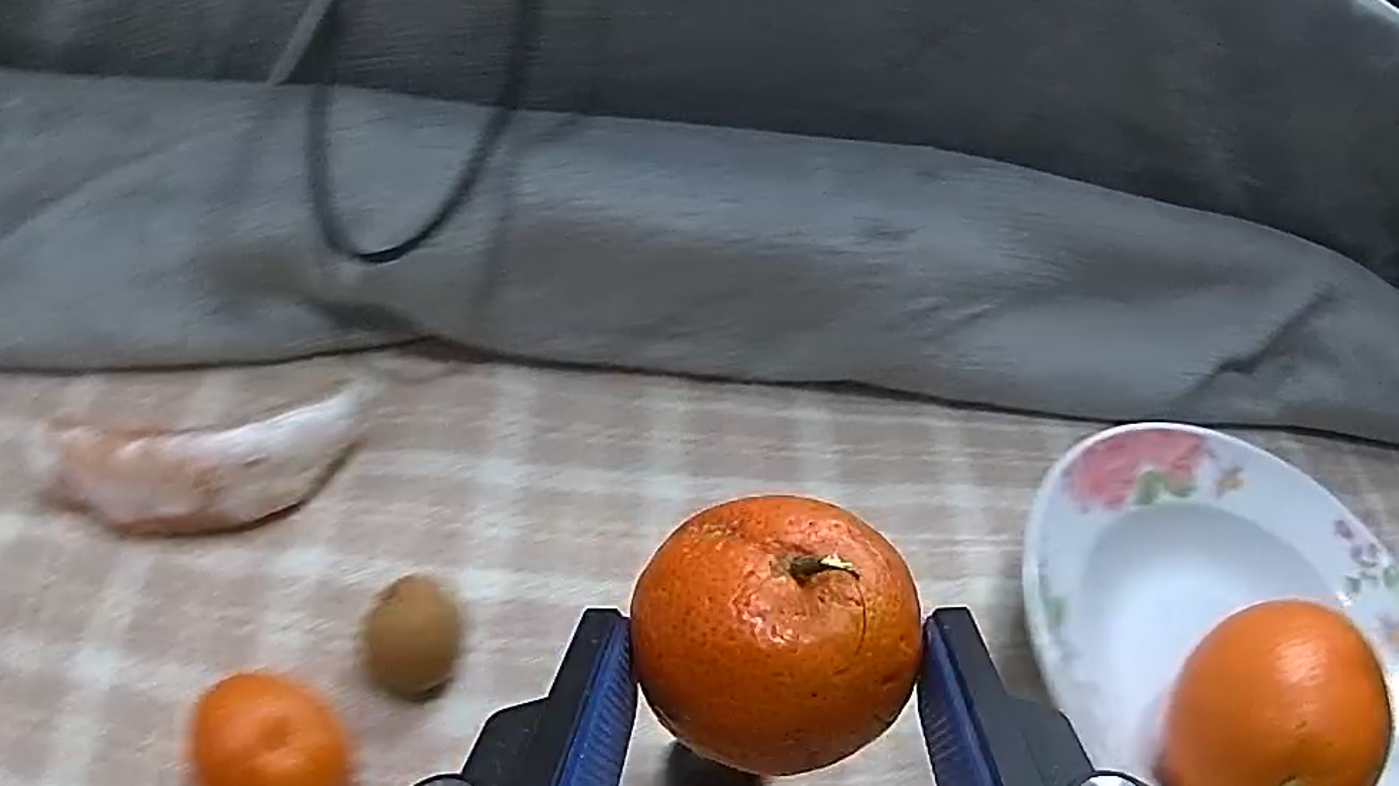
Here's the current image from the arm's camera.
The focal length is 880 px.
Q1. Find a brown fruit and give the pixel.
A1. [415, 634]

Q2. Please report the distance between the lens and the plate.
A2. Close to 27.8 centimetres.

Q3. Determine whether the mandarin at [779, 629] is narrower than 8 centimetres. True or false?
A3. True

